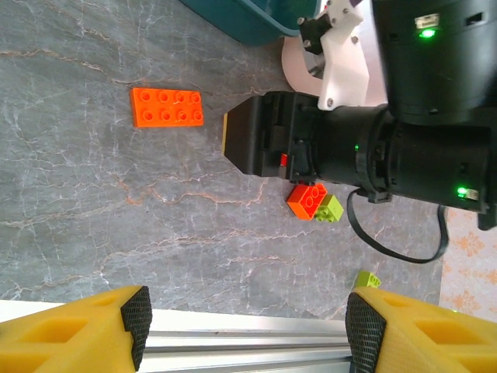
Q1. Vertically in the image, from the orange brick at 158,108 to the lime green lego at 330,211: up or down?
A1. Down

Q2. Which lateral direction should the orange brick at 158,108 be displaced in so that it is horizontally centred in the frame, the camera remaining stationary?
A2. Right

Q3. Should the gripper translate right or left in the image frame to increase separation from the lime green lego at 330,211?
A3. Left

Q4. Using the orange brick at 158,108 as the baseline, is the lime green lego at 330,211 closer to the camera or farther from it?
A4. Farther

